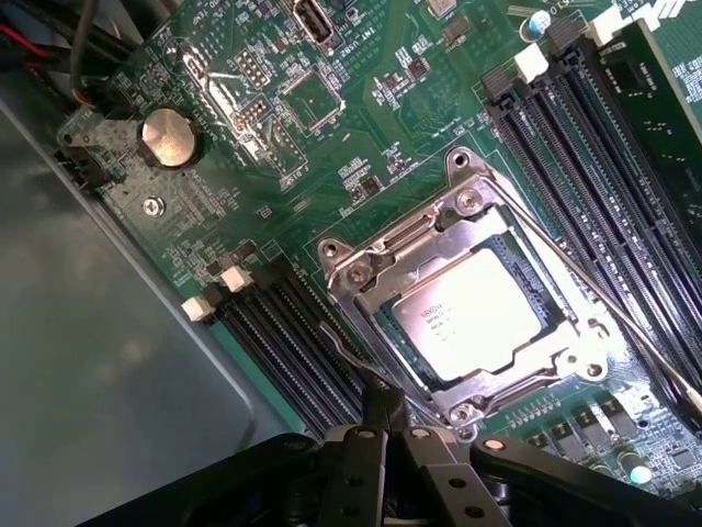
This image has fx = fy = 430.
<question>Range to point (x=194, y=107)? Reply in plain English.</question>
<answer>It's roughly 15.3 centimeters from the lens.</answer>
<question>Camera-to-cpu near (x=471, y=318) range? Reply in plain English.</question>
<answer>Roughly 15.6 centimeters.</answer>
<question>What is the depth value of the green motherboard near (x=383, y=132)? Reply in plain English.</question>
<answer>Around 14.8 centimeters.</answer>
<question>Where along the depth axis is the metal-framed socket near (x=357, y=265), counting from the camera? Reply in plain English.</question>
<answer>Close to 15.7 centimeters.</answer>
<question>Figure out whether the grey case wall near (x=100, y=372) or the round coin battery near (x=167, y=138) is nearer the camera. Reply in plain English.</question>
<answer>The round coin battery is closer.</answer>
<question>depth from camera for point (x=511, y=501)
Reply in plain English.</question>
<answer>Looks like 9.2 centimeters.</answer>
